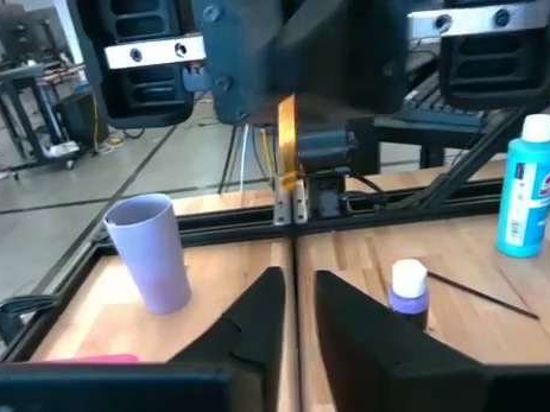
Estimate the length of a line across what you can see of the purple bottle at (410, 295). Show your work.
Physical size: about 3.1 cm
Opposite edges: (389, 295), (428, 295)
Size in pixels = 428 - 389 = 39 px
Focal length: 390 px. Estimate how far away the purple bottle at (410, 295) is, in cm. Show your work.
Distance from the camera = focal length * physical size / size in pixels = 390 * 3.1 / 39 = 31.0 cm
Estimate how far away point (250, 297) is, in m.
0.086
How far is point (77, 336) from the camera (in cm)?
45.4
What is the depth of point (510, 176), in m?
0.431
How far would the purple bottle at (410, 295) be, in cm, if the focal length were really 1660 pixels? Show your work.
Distance from the camera = focal length * physical size / size in pixels = 1660 * 3.1 / 39 = 131.9 cm
